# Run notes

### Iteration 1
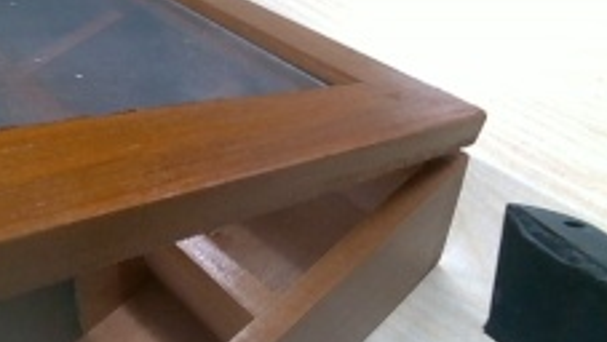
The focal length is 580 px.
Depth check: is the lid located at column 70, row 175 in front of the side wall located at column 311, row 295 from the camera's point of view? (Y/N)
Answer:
Y
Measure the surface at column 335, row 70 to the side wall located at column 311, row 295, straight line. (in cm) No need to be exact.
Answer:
7 cm

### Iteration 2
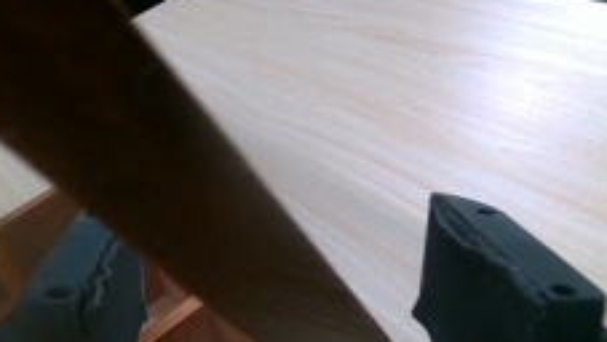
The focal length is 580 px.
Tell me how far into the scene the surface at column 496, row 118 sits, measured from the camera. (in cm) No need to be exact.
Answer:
37 cm
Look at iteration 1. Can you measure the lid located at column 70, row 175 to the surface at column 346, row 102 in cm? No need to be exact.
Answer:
7 cm
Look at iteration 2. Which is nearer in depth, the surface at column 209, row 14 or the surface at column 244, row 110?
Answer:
The surface at column 244, row 110
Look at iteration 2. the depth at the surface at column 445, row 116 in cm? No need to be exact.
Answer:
38 cm
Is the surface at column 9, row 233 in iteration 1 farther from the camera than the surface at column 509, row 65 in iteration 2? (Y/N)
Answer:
N
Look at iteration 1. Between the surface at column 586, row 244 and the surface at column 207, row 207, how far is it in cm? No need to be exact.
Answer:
5 cm
